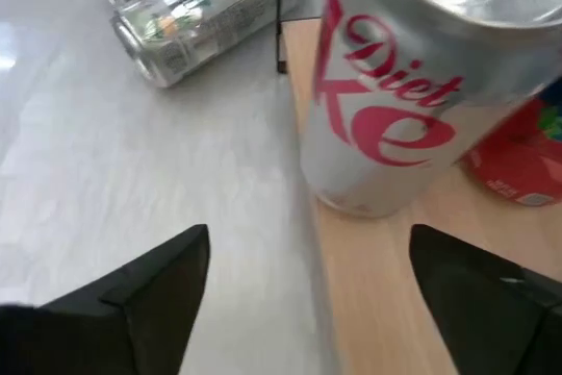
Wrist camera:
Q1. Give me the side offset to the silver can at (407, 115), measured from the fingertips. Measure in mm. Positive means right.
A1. 24

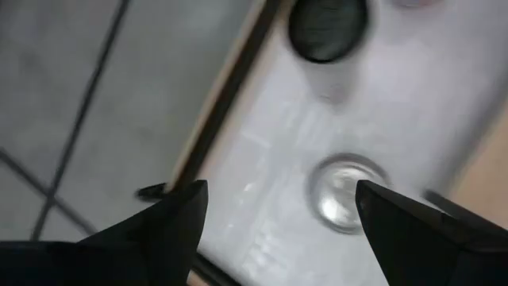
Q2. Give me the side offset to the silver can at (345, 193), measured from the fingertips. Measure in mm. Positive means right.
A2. 95

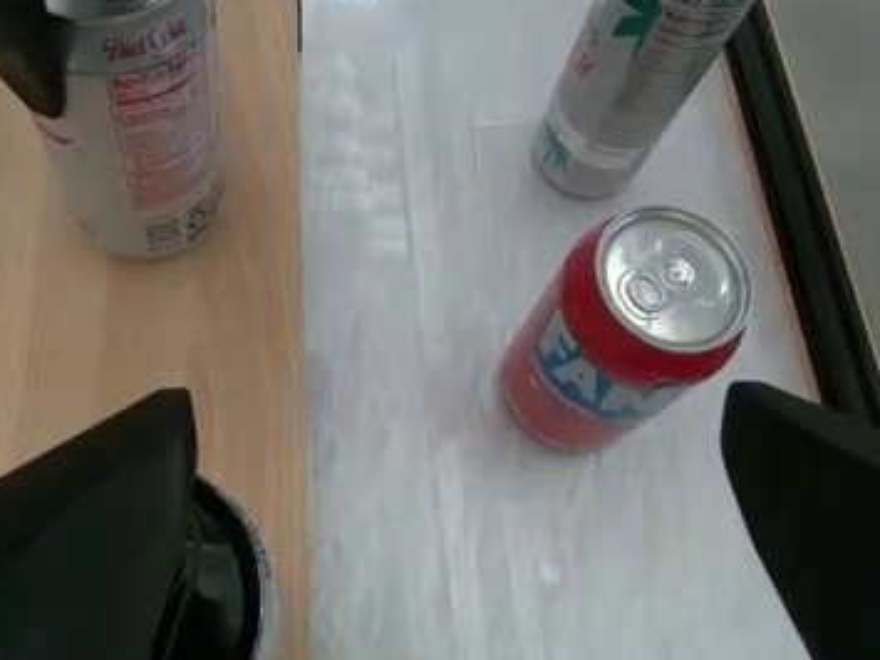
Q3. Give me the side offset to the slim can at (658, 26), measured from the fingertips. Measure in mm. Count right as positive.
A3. 95

